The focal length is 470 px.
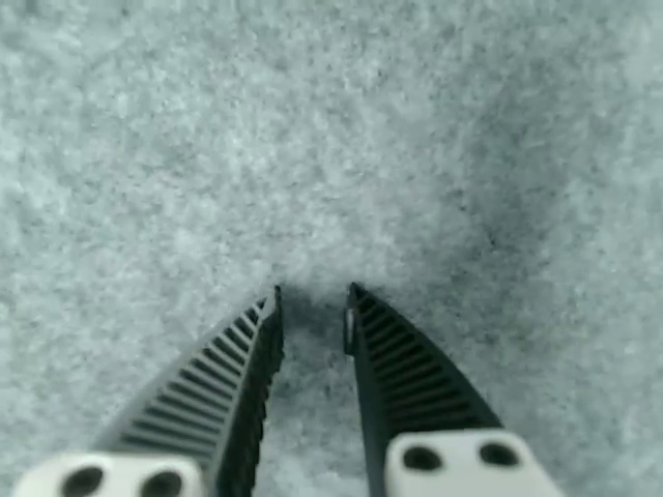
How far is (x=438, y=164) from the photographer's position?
0.387ft

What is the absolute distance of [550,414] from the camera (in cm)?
14.2

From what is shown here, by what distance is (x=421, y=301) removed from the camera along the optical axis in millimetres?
129

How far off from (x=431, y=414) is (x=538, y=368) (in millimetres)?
72

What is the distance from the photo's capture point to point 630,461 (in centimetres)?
14.8

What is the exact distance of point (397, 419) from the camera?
0.260 feet

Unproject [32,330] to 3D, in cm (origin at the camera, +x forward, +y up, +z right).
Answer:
(11.9, -2.2, -7.3)

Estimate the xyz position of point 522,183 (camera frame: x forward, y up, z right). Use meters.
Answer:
(0.121, 0.016, 0.051)

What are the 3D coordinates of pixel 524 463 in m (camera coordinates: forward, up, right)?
(0.070, -0.032, 0.030)

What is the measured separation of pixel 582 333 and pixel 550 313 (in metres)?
0.01

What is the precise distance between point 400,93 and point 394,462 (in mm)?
81

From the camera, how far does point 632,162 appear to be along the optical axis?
0.397ft

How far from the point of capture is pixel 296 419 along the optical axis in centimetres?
13.2

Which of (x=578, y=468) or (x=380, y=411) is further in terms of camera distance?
(x=578, y=468)

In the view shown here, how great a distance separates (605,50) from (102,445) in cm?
13.5

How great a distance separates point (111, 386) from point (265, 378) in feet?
0.15

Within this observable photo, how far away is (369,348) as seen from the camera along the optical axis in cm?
9.8

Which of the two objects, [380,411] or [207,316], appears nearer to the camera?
[380,411]

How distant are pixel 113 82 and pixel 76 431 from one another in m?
0.09

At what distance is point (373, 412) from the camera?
8.1 cm

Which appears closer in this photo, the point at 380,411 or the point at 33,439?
the point at 380,411
